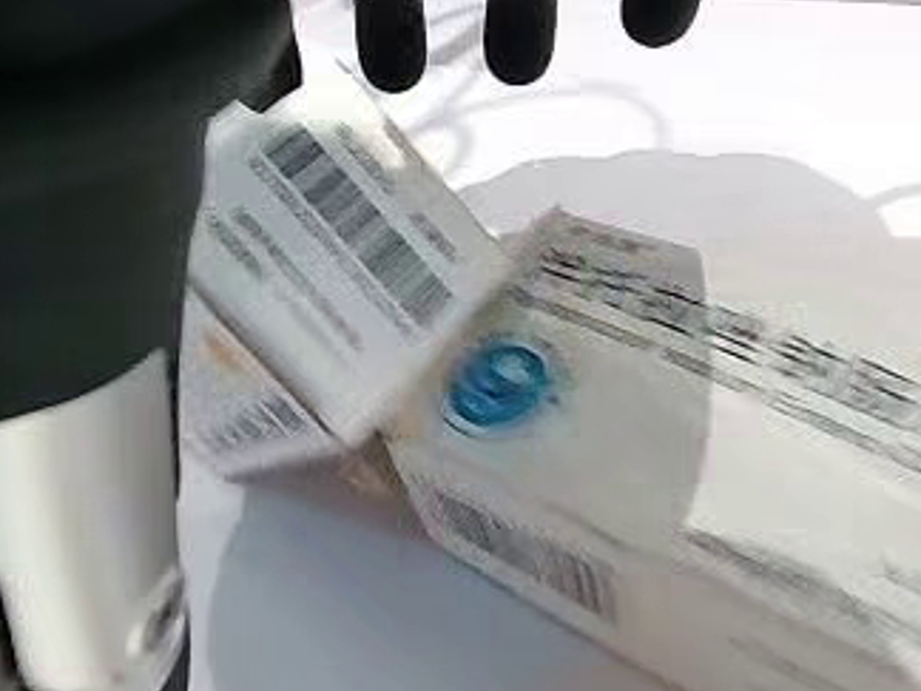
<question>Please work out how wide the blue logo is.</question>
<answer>1.5 cm</answer>
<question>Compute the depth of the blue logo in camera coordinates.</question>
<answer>12.3 cm</answer>
